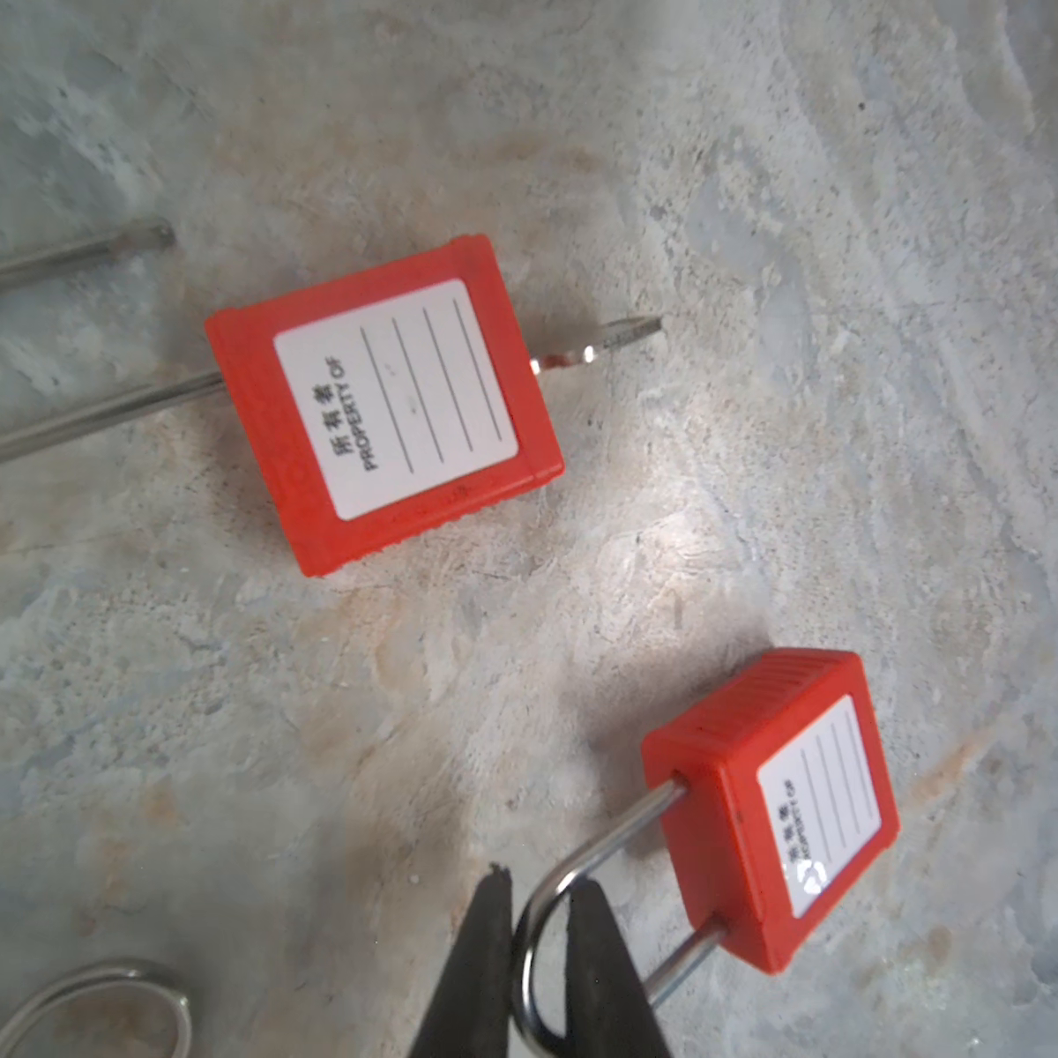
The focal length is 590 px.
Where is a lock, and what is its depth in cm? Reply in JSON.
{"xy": [771, 802], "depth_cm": 10.3}
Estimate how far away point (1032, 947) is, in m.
0.16
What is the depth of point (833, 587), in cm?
13.9
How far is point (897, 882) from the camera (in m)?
0.15
